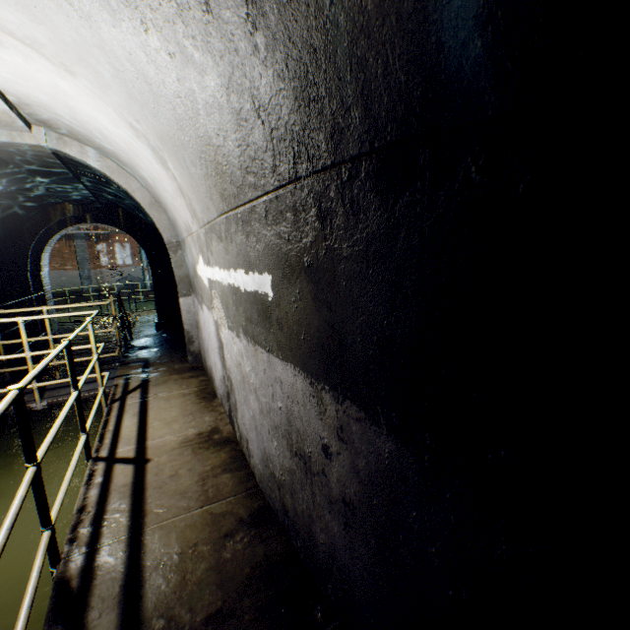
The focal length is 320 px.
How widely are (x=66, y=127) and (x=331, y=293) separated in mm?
5100

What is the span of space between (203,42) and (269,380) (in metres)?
1.77

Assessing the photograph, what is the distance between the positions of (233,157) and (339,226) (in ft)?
2.83

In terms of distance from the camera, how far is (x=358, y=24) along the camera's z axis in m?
0.78

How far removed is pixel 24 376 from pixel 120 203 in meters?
5.46

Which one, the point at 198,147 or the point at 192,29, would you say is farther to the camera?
the point at 198,147

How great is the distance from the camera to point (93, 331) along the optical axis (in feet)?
13.4

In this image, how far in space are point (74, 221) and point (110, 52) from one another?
10.9m

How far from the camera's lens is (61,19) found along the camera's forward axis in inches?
76.7

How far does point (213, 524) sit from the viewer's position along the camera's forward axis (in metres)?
2.36

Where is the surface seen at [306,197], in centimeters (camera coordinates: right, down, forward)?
(-3, -46, 122)

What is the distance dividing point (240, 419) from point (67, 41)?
3227 millimetres

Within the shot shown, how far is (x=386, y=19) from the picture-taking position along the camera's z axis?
0.74 meters

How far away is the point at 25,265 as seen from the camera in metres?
9.94

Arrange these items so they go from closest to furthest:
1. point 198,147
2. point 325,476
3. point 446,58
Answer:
point 446,58 < point 325,476 < point 198,147

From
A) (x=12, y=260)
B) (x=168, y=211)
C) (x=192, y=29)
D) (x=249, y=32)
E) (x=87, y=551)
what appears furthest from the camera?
(x=12, y=260)

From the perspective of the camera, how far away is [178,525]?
2357 mm

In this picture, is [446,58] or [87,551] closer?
[446,58]

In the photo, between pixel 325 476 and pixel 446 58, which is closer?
pixel 446 58

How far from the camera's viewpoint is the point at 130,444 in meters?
3.41

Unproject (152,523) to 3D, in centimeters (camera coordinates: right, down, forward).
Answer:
(-123, 158, 238)

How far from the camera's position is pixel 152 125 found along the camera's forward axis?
96.0 inches

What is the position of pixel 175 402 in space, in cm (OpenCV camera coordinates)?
(-193, 121, 438)
